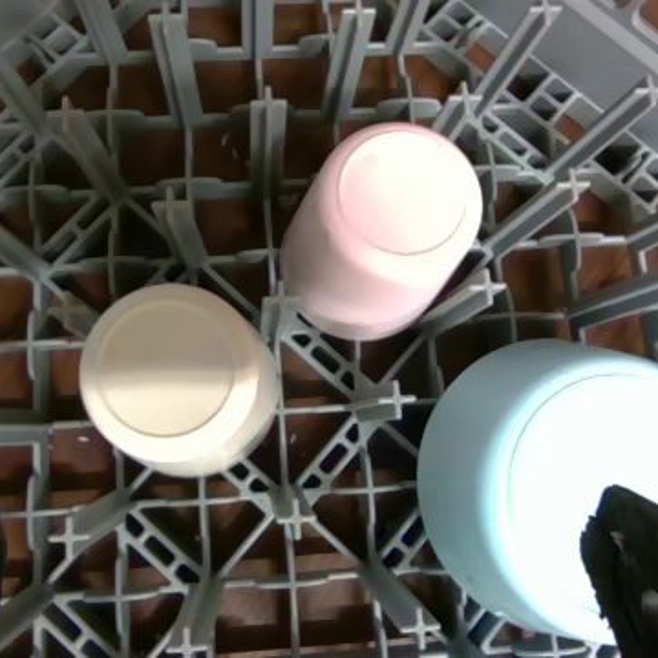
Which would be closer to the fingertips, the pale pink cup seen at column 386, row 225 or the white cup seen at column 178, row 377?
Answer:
the white cup
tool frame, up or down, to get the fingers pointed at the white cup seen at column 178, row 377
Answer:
down
